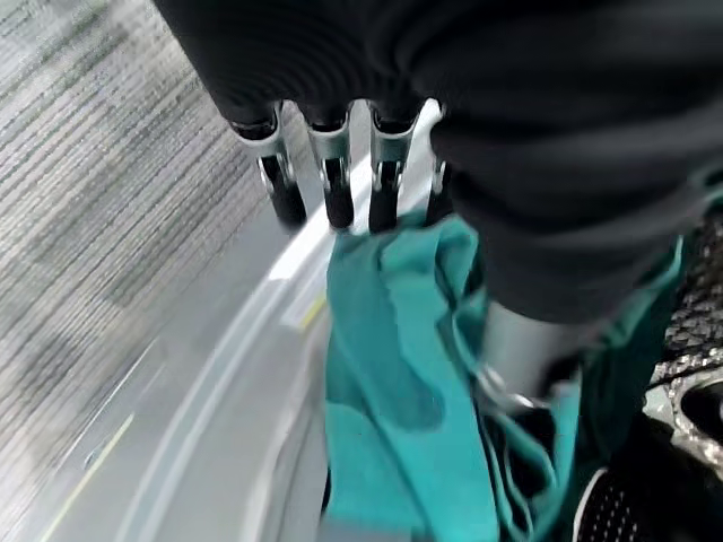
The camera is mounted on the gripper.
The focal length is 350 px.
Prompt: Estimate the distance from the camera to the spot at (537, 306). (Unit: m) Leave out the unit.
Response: 0.074

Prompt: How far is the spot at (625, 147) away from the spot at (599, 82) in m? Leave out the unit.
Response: 0.009

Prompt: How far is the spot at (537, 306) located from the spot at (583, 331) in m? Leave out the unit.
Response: 0.014

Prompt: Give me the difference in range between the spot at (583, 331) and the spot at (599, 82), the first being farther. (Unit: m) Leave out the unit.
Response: 0.040

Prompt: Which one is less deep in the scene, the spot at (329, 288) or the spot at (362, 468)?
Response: spot at (362, 468)

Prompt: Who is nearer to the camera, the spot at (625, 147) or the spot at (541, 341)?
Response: spot at (625, 147)

